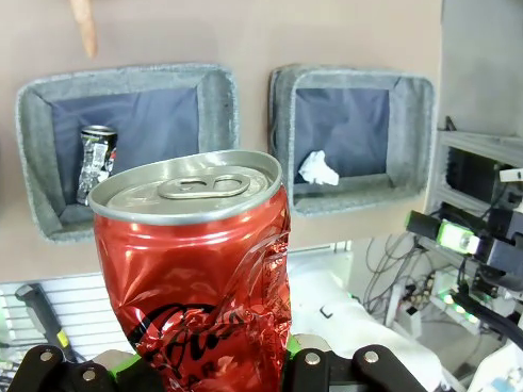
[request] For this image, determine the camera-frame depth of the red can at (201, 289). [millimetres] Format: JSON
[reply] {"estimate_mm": 92}
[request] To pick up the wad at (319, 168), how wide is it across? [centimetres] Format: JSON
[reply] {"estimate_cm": 4.8}
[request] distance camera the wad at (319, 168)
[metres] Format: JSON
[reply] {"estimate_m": 0.611}
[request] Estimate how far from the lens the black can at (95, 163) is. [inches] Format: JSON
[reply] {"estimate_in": 20.2}
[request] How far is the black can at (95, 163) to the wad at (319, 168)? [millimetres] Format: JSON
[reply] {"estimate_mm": 351}
